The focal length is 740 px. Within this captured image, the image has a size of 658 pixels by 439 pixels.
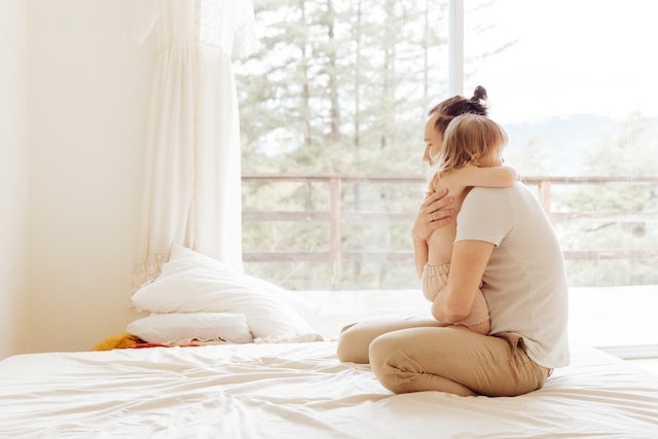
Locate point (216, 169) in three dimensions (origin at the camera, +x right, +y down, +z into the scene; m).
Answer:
(-0.52, -0.23, 3.43)

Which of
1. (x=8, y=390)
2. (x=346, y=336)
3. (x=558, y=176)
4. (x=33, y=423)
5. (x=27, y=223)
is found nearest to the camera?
(x=33, y=423)

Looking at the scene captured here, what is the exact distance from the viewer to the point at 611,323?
4.13 m

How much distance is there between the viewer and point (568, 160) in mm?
4035

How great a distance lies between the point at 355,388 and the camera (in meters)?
1.81

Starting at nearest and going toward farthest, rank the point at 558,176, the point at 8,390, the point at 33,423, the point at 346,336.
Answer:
the point at 33,423
the point at 8,390
the point at 346,336
the point at 558,176

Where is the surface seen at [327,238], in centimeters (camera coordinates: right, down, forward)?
(-1, 10, 380)

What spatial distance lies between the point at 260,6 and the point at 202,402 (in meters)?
2.53

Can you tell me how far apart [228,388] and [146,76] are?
2072 mm

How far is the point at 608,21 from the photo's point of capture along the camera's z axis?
13.2 feet

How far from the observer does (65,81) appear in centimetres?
342

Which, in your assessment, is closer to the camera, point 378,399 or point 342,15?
point 378,399

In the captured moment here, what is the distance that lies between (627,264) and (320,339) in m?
2.14

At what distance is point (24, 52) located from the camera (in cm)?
336

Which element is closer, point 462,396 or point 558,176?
point 462,396

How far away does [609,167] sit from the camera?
4066mm

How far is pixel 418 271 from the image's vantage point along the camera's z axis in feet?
6.59

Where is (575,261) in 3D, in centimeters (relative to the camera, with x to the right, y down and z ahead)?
(135, 23, 406)

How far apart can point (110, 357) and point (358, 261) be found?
5.91 feet

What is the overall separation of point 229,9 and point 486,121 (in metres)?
1.94

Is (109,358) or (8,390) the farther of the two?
(109,358)

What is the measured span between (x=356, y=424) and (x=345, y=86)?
2.54 metres

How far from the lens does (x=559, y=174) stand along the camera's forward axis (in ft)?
13.2
